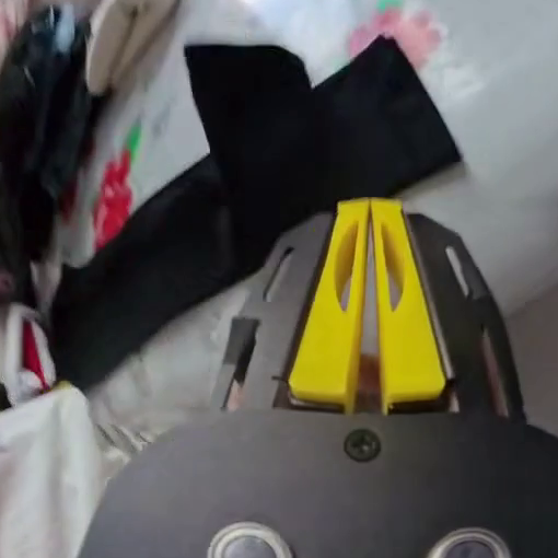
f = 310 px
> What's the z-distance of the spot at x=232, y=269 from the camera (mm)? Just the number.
285
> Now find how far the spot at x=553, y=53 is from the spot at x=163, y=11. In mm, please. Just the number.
609
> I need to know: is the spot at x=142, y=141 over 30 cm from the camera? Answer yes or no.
yes
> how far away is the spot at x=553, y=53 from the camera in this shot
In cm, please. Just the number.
10
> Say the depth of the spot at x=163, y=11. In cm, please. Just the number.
41
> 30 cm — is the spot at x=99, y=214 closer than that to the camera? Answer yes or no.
no
